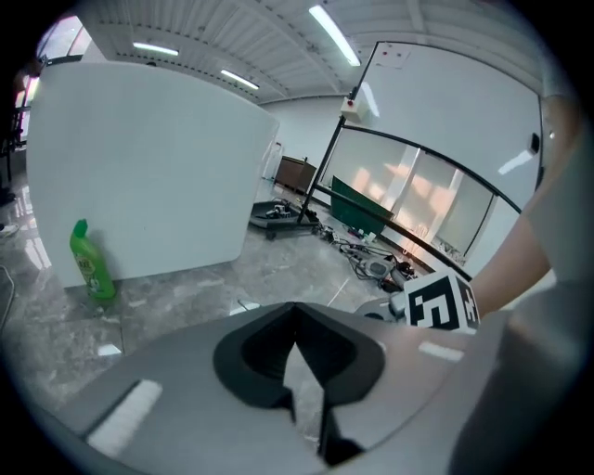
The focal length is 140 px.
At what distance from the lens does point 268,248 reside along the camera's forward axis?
0.750 meters

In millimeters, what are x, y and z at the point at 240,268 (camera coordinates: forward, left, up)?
(538, 215, -122)

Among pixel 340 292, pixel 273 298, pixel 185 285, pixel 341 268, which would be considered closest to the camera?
pixel 185 285

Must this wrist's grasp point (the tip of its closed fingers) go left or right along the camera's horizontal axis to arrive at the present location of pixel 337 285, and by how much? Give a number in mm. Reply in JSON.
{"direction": "right", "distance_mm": 212}

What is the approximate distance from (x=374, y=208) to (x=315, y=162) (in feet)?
6.682

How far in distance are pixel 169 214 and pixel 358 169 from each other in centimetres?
321.1

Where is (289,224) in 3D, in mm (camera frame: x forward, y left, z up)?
(961, 36, 93)

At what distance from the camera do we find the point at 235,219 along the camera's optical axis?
47.6 cm

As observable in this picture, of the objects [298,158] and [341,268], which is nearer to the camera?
[341,268]

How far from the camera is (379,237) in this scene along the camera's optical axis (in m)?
2.366

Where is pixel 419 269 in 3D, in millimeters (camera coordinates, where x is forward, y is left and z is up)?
(1739, -1968, -489)

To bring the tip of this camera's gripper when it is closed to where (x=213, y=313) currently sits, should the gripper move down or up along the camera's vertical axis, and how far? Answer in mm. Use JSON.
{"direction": "down", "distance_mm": 158}

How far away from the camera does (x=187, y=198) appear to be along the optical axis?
325mm

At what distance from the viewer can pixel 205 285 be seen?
403 mm

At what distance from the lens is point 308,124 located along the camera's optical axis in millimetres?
3066

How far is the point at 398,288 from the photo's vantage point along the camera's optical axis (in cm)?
81.0

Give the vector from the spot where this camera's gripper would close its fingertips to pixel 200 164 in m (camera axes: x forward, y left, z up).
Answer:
(0.197, 0.259, 0.250)

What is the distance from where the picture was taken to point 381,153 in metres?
2.319

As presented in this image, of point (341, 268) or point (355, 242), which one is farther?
point (355, 242)

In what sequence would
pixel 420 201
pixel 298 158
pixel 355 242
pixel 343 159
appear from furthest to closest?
pixel 298 158
pixel 343 159
pixel 420 201
pixel 355 242

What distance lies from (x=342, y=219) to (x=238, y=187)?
6.808ft

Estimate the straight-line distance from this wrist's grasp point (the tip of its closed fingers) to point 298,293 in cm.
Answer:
46.2

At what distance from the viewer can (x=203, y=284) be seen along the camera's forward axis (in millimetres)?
402

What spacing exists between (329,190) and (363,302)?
2.179ft

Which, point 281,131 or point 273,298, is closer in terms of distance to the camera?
point 273,298

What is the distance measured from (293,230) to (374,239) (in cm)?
160.7

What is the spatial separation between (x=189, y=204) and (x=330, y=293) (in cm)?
64.0
